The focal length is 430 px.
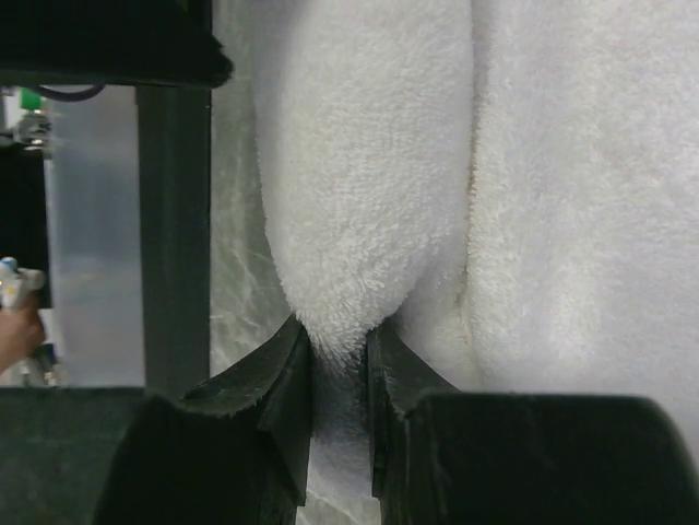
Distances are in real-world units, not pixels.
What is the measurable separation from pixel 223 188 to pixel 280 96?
0.170 metres

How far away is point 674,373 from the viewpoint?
0.104m

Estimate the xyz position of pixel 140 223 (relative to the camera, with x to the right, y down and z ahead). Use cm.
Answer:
(-18.7, -3.1, 36.6)

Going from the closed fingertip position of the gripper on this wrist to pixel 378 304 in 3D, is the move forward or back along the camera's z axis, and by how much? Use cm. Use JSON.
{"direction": "back", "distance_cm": 3.3}

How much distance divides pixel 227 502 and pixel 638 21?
0.129m

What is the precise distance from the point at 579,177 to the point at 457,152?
0.033 metres

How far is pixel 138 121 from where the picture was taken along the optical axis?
35.7cm

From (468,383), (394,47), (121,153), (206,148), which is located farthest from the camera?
(121,153)

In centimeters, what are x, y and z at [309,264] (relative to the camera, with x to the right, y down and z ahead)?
(-1.3, 0.1, 11.7)

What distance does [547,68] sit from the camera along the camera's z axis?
115 mm

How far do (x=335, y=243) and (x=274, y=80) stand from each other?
47 mm

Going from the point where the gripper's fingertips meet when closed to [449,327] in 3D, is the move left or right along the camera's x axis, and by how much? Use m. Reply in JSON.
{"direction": "right", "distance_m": 0.034}

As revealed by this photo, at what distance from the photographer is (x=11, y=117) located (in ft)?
2.444

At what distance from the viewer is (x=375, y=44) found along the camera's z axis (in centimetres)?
10.5

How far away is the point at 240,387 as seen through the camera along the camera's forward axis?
78 mm

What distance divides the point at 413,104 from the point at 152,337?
33.8 cm

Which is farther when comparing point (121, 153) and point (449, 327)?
point (121, 153)

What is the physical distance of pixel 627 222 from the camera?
0.353 ft

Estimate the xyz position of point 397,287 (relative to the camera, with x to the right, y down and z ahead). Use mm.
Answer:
(10, 7, 117)

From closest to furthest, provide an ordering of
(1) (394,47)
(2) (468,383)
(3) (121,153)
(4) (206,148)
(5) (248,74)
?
1. (1) (394,47)
2. (2) (468,383)
3. (5) (248,74)
4. (4) (206,148)
5. (3) (121,153)

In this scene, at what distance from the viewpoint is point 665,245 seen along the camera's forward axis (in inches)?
4.05

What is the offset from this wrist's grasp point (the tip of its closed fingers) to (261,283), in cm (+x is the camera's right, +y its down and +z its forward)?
(-5.0, -0.5, 9.8)

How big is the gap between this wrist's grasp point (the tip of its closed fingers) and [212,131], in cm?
18.8

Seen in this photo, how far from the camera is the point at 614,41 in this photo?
10.6 cm

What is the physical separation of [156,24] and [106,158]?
1.157 feet

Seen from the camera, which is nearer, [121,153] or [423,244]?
[423,244]
